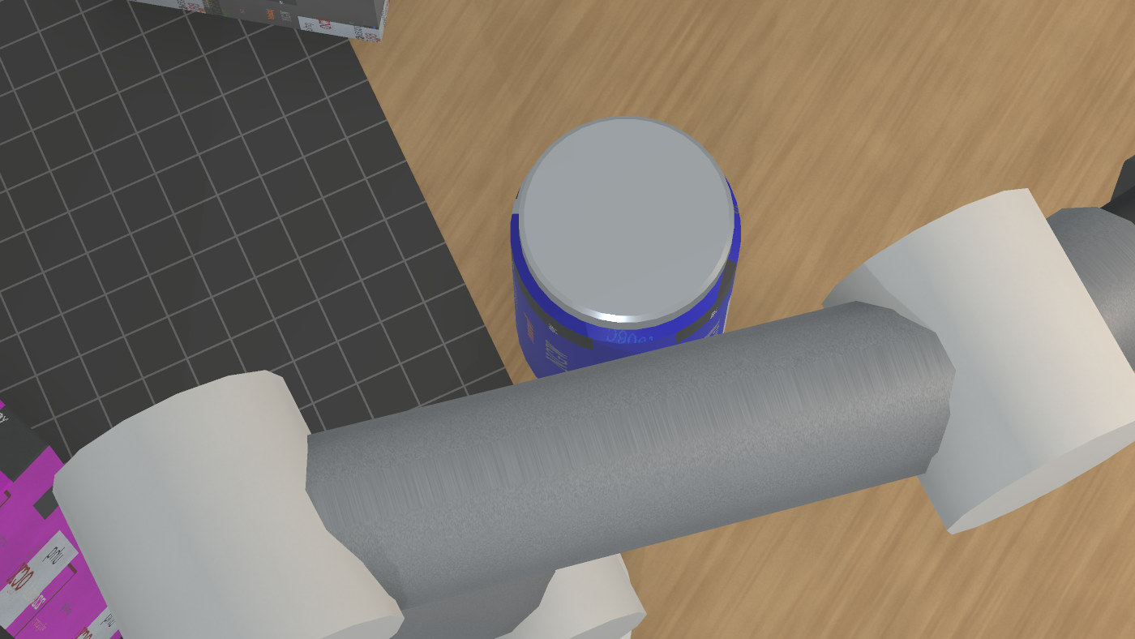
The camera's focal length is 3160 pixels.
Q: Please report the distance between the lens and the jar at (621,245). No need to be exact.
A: 118 cm.
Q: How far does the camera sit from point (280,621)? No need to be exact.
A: 89 cm.
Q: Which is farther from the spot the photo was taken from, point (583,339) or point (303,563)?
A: Point (583,339).
